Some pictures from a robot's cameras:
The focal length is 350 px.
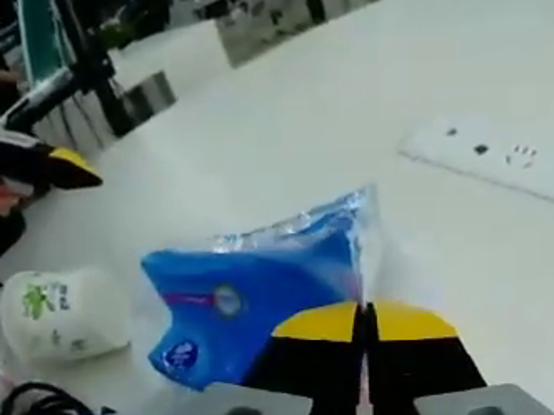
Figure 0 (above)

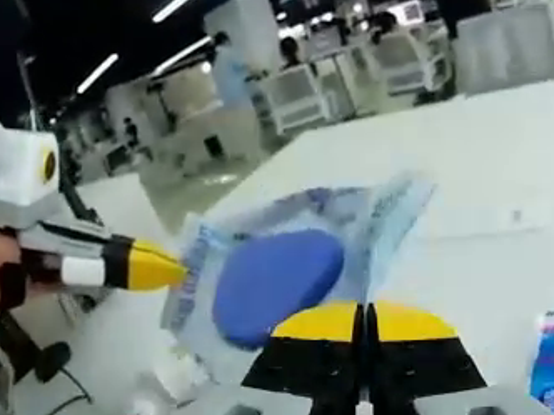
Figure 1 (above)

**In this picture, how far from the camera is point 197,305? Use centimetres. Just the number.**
24.4

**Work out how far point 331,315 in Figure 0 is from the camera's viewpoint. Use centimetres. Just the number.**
9.9

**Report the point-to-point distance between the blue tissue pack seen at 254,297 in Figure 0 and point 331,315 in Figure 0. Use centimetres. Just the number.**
6.3

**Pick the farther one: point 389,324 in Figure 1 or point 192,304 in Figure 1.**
point 192,304 in Figure 1

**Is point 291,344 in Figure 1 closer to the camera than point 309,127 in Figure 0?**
yes

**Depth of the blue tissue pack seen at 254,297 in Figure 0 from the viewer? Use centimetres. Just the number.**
15.6

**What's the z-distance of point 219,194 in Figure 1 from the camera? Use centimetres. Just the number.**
361.9

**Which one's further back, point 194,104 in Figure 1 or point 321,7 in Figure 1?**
point 194,104 in Figure 1

